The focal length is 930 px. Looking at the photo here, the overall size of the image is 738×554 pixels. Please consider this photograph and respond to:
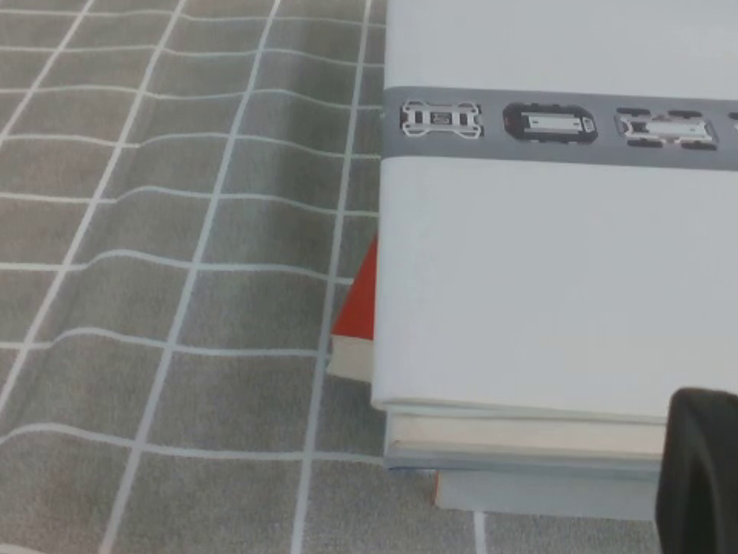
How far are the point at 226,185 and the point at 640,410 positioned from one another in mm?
210

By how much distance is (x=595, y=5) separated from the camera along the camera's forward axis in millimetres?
397

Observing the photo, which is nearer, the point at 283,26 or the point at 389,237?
the point at 389,237

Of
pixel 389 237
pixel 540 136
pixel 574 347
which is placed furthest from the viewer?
pixel 540 136

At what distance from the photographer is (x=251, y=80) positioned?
453 millimetres

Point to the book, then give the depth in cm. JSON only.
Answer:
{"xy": [608, 266], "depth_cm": 26.2}

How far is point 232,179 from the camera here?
0.385 metres

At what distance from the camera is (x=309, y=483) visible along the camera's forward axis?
0.273m

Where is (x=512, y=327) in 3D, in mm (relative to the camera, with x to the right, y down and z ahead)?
(38, 13, 244)

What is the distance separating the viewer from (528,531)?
0.869 ft

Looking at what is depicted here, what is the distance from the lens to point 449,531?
264 mm

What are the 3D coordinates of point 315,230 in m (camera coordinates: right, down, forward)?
(-0.021, -0.018, 0.365)

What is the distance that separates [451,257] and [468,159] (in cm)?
4.9

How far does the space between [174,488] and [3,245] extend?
0.140 meters

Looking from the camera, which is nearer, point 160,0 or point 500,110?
point 500,110

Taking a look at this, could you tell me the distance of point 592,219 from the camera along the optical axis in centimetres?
27.7

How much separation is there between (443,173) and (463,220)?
0.082ft

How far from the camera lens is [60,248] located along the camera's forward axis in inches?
14.04
